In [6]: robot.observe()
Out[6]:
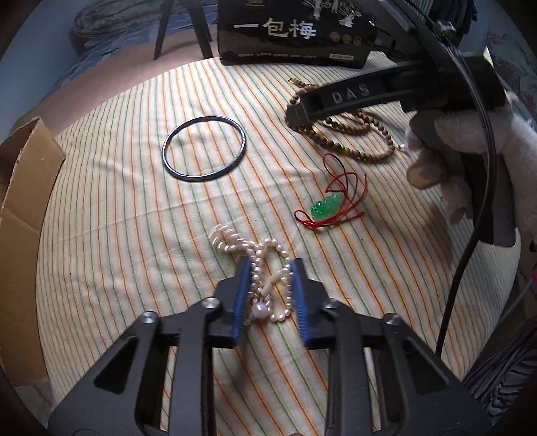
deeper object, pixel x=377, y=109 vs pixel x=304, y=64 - pixel x=304, y=64
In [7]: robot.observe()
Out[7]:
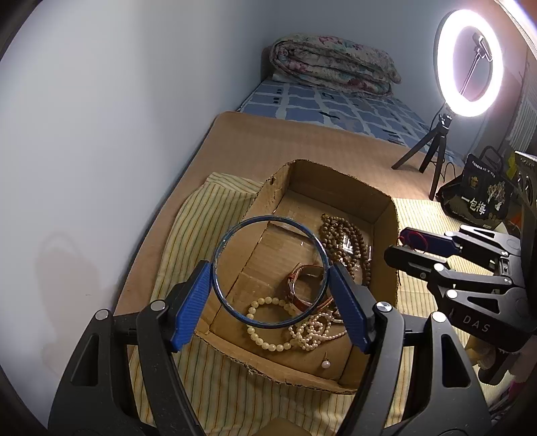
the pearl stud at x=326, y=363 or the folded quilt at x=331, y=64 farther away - the folded quilt
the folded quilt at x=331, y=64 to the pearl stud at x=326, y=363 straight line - 119cm
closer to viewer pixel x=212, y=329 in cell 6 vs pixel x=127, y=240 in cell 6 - pixel x=212, y=329 in cell 6
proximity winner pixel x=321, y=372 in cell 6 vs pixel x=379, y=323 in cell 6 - pixel x=379, y=323 in cell 6
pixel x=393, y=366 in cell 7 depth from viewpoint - 4cm
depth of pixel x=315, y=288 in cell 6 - 9cm
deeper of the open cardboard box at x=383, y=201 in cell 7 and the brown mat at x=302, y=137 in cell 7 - the brown mat
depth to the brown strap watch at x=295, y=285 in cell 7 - 23cm
